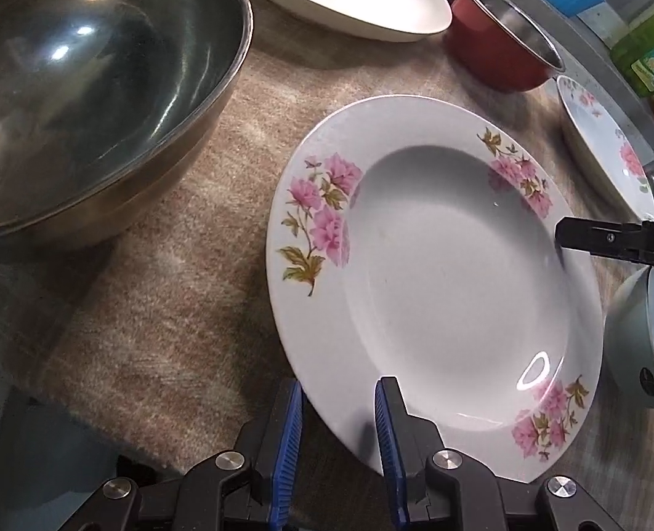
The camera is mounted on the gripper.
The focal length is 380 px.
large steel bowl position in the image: (59, 110)
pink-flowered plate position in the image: (441, 282)
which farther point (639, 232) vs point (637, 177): Point (637, 177)
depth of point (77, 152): 14 cm
